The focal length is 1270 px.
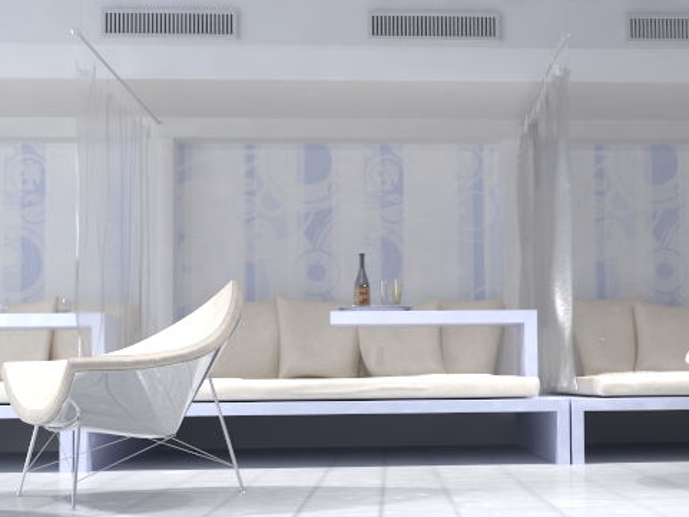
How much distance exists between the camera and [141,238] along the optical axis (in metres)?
7.31

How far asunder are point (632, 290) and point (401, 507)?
442 cm

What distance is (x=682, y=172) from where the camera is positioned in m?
7.97

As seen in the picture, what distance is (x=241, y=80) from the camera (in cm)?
694

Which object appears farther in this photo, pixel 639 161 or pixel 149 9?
pixel 639 161

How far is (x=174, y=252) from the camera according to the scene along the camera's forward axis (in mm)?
7887

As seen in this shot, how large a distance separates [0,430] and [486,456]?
306cm

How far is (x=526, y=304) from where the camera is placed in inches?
289

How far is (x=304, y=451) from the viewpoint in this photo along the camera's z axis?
7157 millimetres

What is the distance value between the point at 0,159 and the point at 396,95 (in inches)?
102

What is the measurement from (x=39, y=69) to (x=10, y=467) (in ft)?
6.96

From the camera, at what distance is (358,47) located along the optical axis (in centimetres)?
690

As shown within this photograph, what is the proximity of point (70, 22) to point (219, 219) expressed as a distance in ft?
5.31

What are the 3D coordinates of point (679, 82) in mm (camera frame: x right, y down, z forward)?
(1823, -964, 6816)

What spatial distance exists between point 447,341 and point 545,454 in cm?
159

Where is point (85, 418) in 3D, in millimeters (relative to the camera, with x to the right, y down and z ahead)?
(-819, 513, 4143)

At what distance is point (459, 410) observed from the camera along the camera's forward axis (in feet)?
18.6

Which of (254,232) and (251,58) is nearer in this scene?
(251,58)

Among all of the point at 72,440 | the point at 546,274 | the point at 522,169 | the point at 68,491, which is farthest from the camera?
the point at 522,169

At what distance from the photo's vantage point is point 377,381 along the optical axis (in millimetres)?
5737

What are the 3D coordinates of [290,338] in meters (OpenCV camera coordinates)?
(-0.32, 0.47, 7.56)

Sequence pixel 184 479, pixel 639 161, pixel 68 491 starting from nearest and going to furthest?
pixel 68 491 → pixel 184 479 → pixel 639 161

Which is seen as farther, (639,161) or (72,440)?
(639,161)
